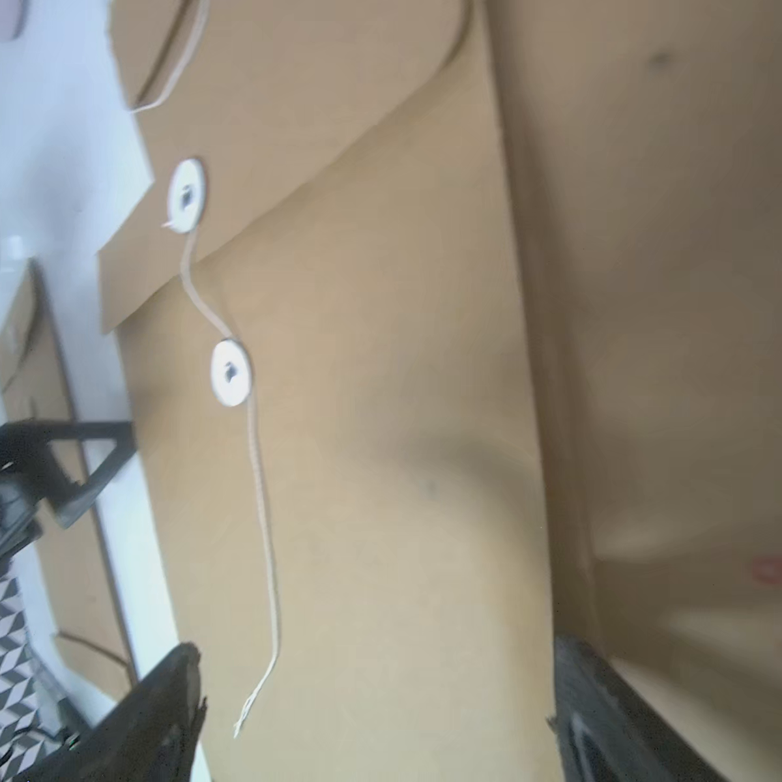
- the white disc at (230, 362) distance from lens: 7.0 in
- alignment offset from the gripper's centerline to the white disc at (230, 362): 2.0 in left and 0.9 in up
